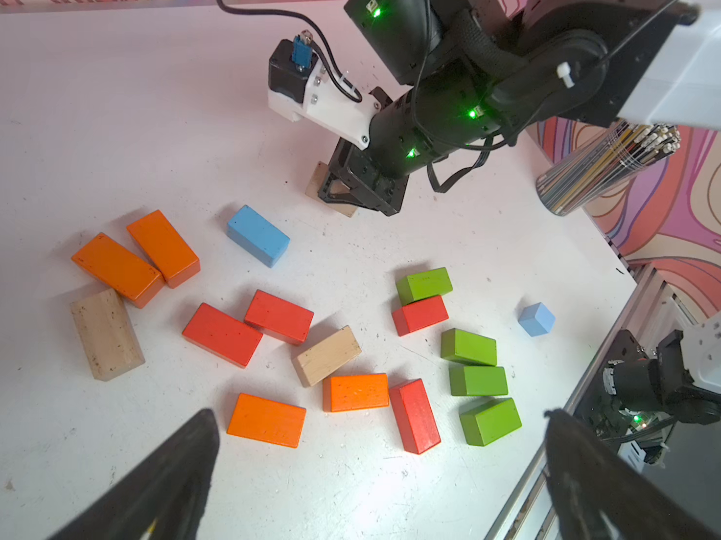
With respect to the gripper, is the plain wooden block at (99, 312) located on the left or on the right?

Left.

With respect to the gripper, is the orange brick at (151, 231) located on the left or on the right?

Left.

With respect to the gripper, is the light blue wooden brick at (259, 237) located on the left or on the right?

Left.

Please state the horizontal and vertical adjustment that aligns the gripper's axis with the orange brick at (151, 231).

Left by 20.3 centimetres; down by 3.8 centimetres.

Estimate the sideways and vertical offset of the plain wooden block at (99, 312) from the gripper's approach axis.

Left by 21.7 centimetres; down by 7.4 centimetres.

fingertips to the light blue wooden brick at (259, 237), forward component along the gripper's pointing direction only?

24.1 centimetres.

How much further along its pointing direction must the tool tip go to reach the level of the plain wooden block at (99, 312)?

14.2 centimetres.

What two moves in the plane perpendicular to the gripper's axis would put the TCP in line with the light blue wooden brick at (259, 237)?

Left by 12.1 centimetres; down by 6.2 centimetres.

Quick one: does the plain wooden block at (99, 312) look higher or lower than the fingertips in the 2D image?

Higher.

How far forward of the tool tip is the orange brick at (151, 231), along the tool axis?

20.6 centimetres.

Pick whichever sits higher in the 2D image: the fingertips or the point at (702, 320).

The point at (702, 320).

